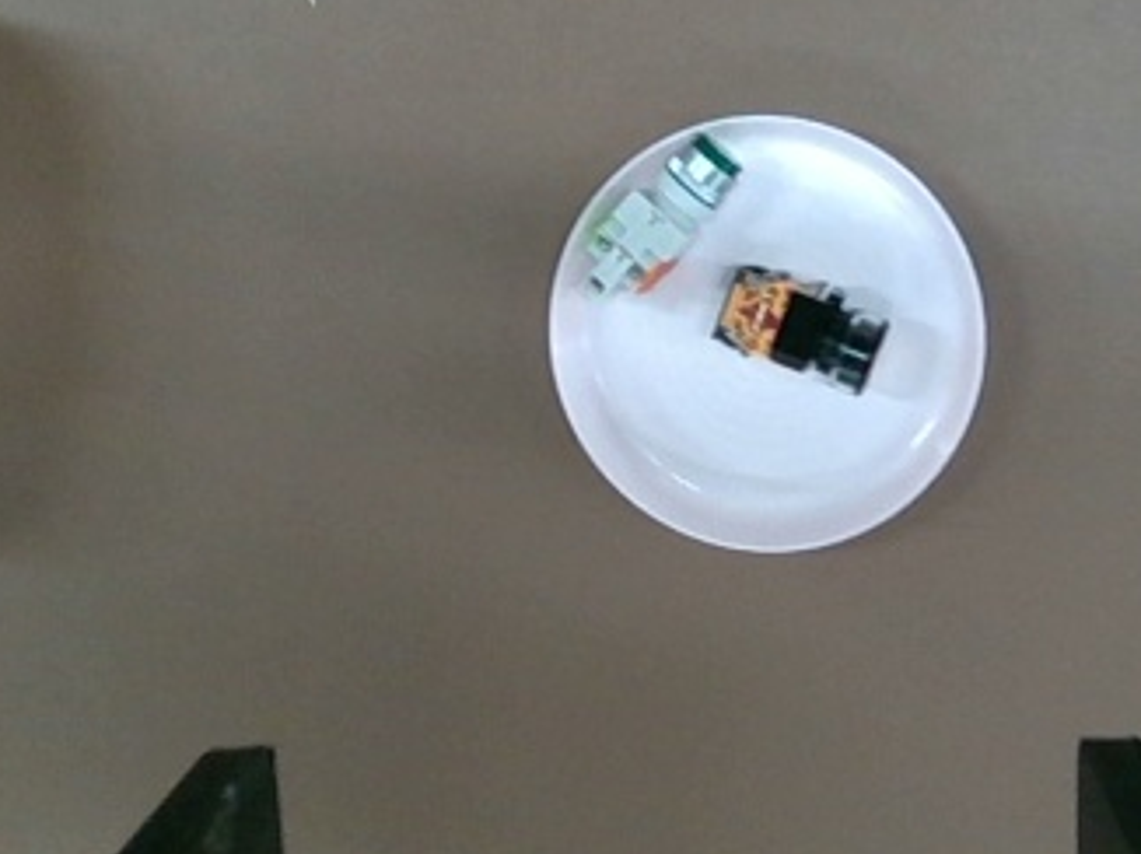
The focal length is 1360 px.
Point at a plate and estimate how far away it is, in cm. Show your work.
Pixel: (740, 453)
Edge pixels: (551, 334), (985, 334)
Span in pixels = 985 − 551 = 434 px
Real span ≈ 18.5 cm
Distance = focal length × real span / span in pixels = 1360 × 18.5 / 434 = 58.0 cm
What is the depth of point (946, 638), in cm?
58.4
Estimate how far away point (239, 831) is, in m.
0.138
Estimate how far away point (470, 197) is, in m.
0.602
